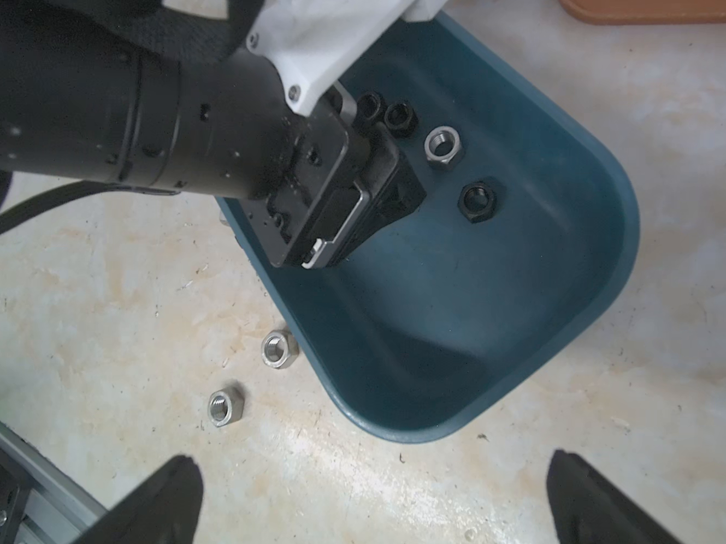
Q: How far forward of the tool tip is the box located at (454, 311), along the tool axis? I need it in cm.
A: 12.5 cm
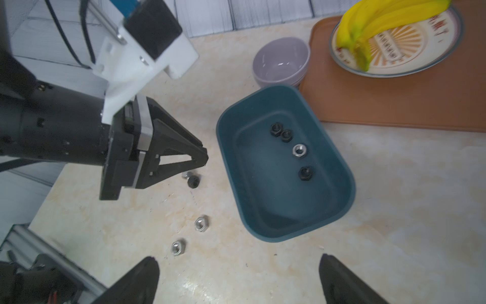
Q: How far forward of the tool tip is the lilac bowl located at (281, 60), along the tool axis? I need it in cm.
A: 37.6 cm
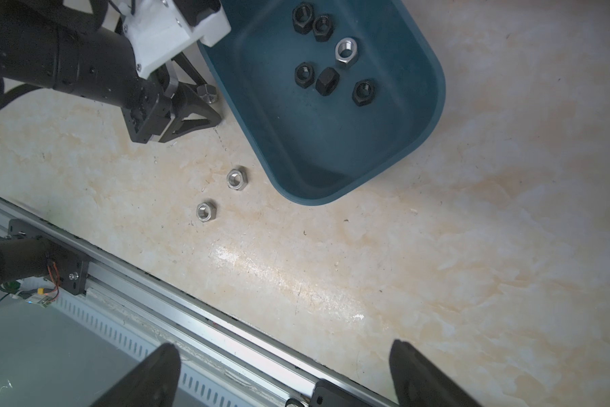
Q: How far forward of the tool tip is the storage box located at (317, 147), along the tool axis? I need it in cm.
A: 21.3 cm
